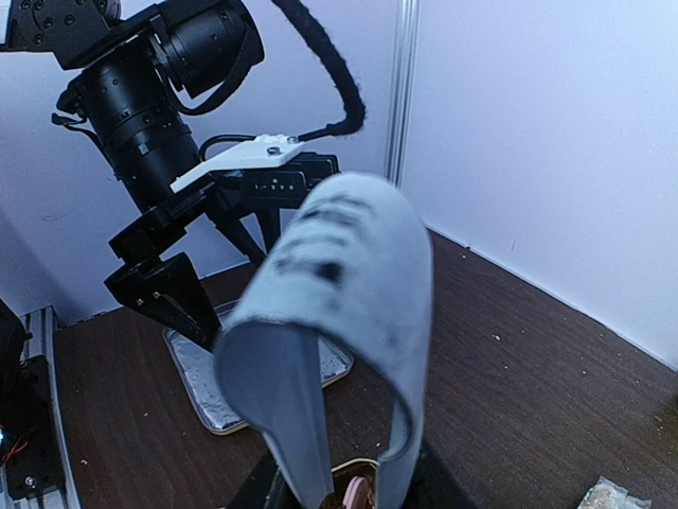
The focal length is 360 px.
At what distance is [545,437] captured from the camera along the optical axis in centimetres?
31.9

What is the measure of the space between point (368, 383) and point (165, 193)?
0.298 m

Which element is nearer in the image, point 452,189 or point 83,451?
point 83,451

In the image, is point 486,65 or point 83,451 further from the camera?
point 486,65

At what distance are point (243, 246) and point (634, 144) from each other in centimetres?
54.5

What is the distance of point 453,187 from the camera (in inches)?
27.17

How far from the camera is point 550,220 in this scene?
1.795ft

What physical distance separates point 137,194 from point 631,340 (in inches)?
27.40

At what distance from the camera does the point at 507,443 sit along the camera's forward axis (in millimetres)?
317

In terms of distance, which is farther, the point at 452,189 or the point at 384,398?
the point at 452,189

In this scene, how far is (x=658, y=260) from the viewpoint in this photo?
0.405m

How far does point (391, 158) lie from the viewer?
774 millimetres

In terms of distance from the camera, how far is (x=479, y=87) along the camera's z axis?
0.574 m

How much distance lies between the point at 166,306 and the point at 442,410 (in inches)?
11.95

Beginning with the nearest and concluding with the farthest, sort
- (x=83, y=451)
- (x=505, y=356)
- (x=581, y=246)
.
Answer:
(x=83, y=451)
(x=505, y=356)
(x=581, y=246)

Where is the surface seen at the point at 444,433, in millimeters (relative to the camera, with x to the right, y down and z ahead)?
(104, 189, 333)

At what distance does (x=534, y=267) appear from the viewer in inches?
23.38

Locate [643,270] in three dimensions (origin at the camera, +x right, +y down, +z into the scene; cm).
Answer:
(47.0, 2.9, 42.8)

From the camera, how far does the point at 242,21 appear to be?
188 millimetres

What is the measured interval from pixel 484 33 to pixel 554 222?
1.166ft

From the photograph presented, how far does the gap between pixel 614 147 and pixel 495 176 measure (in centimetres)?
23.1

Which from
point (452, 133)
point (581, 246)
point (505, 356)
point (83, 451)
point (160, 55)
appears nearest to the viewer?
point (160, 55)

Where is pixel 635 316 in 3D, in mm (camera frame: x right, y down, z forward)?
(482, 106, 453)
